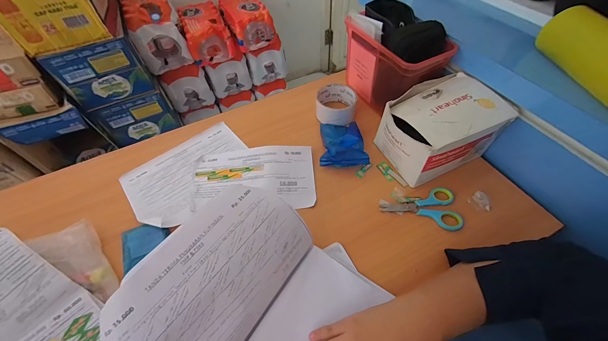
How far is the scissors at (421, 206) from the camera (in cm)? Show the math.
Edge pixels: (380, 200), (464, 224)
True size across the view ≈ 13.8 cm
Size in the image = √((464 - 380)² + (224 - 200)²) = 87 px
Focal length ≈ 260 px
Distance from the camera = focal length · true size / size in the image = 260 · 13.8 / 87 = 41.2 cm
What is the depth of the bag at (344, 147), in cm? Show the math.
Edge pixels: (319, 160), (369, 160)
True size across the view ≈ 9.3 cm
Size in the image = 369 - 319 = 50 px
Distance from the camera = focal length · true size / size in the image = 260 · 9.3 / 50 = 48.4 cm
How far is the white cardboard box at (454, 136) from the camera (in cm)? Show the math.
Edge pixels: (386, 158), (494, 91)
True size across the view ≈ 21.5 cm
Size in the image = √((494 - 386)² + (158 - 91)²) = 127 px
Distance from the camera = focal length · true size / size in the image = 260 · 21.5 / 127 = 44.0 cm
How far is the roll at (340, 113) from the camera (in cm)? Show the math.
Edge pixels: (336, 83), (336, 125)
True size across the view ≈ 8.6 cm
Size in the image = 125 - 83 = 42 px
Distance from the camera = focal length · true size / size in the image = 260 · 8.6 / 42 = 53.2 cm
